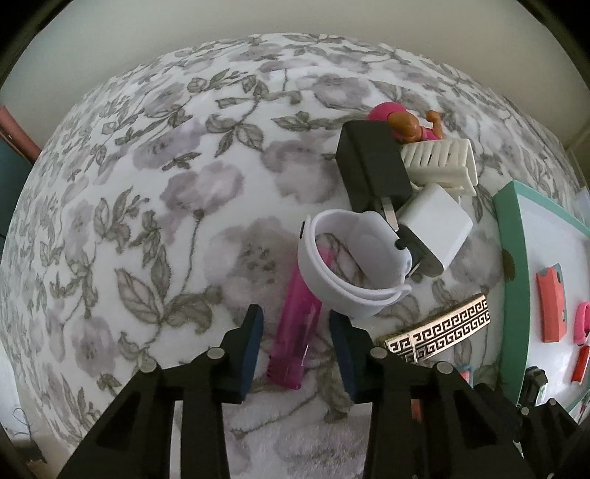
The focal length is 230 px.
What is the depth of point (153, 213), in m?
0.150
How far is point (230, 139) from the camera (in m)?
0.161
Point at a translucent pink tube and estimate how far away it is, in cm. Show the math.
Pixel: (299, 315)
Endpoints: (279, 323), (314, 332)
Apparent size = sqrt((314 - 279)^2 + (332 - 323)^2) = 36 px
Actual size: about 1.9 cm
Depth = focal length * actual size / apparent size = 230 * 1.9 / 36 = 12.1 cm
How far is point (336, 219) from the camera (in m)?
0.115
